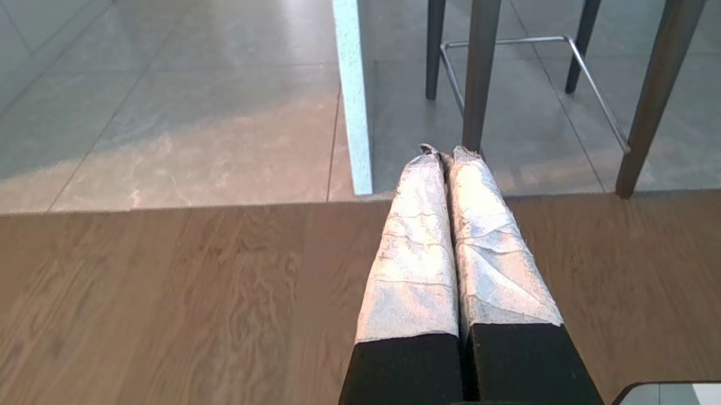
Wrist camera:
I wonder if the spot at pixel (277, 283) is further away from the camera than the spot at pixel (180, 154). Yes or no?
no

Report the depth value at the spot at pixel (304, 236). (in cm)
98.5 cm

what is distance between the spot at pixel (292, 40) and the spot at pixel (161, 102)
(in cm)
47.8 cm

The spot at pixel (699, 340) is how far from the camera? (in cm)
75.9 cm

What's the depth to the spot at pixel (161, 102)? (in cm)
137.1 cm

